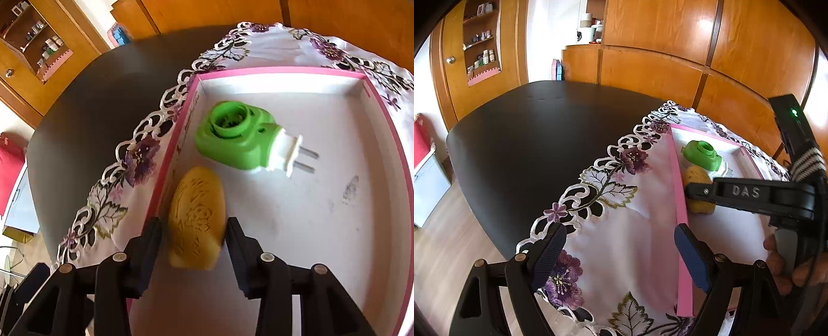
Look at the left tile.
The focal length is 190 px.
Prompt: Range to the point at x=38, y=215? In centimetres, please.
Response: 22 centimeters.

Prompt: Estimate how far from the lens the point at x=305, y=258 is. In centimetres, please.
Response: 10 centimeters.

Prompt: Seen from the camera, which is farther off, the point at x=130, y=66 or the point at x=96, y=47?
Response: The point at x=96, y=47.

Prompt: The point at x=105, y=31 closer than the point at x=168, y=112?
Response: No.

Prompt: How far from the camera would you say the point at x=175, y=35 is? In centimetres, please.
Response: 36 centimeters.

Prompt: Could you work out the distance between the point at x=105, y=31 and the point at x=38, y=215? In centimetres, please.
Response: 166 centimeters.

